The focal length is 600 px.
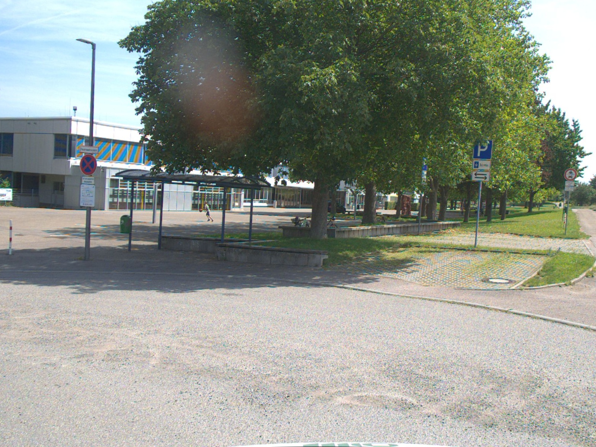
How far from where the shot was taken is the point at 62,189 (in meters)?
61.9

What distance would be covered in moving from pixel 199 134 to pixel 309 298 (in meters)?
6.68

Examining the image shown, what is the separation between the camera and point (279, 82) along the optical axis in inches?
550

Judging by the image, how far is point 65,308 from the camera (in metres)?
10.2

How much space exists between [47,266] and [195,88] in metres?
6.20

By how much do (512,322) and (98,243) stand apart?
18693 millimetres

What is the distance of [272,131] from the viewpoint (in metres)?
15.6

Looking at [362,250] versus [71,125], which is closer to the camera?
[362,250]

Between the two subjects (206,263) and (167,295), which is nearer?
(167,295)

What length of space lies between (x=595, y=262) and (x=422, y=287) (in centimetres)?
646

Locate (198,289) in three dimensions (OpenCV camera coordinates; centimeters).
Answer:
(-207, 131, 1265)

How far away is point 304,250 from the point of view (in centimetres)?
1635

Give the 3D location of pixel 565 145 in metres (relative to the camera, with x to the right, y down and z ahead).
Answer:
(28.58, -7.90, 63.31)

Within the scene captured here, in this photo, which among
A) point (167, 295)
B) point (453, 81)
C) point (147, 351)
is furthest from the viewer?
point (453, 81)

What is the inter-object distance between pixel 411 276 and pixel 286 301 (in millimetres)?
4460

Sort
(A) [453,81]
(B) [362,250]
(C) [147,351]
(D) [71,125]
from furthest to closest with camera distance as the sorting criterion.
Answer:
(D) [71,125] > (B) [362,250] > (A) [453,81] > (C) [147,351]

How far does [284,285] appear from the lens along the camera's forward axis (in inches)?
524

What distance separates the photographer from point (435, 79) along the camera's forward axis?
47.1 feet

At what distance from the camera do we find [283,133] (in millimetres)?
14185

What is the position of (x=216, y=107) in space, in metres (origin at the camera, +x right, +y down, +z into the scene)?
(-2.03, -2.78, 15.16)

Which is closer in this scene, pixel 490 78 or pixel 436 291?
pixel 436 291

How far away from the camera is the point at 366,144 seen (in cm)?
1678

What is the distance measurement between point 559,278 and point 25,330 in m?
11.0
